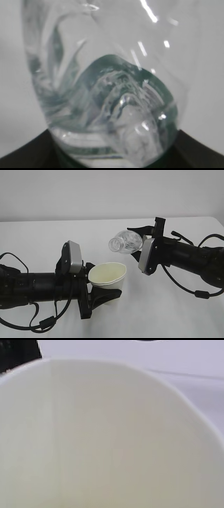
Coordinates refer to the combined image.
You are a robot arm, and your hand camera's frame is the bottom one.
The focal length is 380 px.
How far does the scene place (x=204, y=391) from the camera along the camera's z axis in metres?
0.39

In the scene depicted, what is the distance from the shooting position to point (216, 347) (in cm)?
47.8

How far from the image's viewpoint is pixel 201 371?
1.402 feet

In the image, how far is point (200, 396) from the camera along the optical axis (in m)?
0.38
